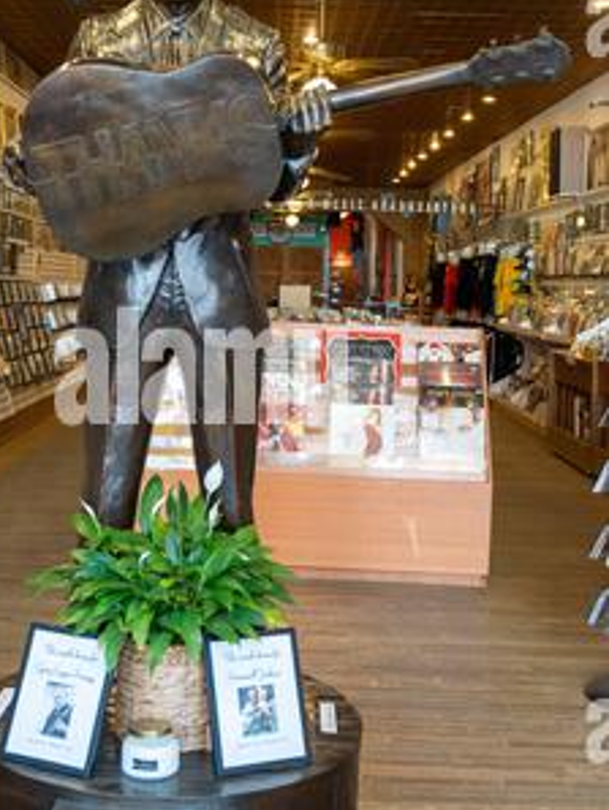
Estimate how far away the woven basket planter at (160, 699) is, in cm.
245.7
